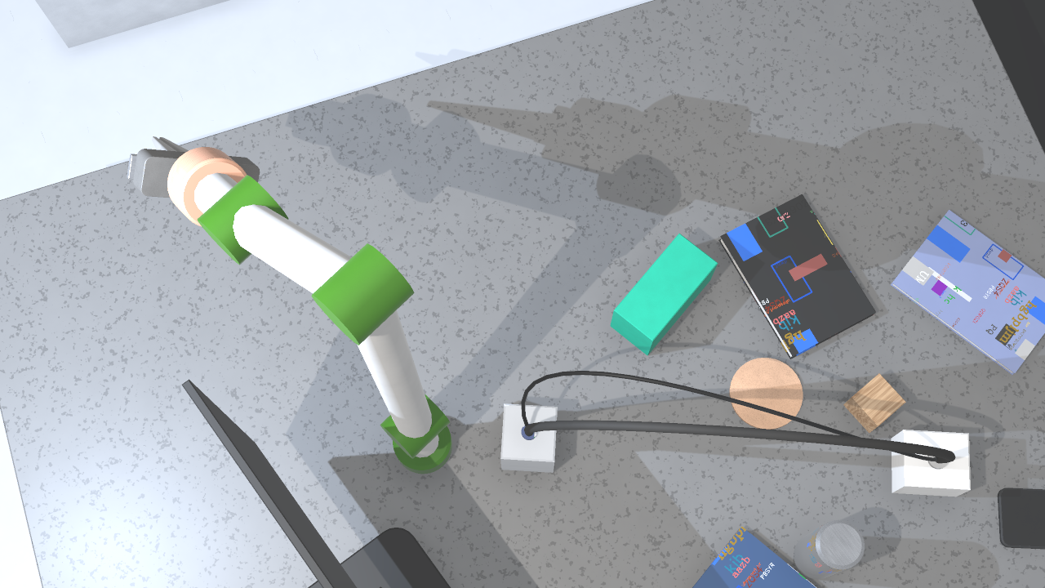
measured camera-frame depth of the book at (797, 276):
1.70 m
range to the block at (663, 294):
1.64 m
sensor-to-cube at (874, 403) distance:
1.63 m
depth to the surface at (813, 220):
1.72 m
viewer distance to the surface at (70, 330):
1.70 m
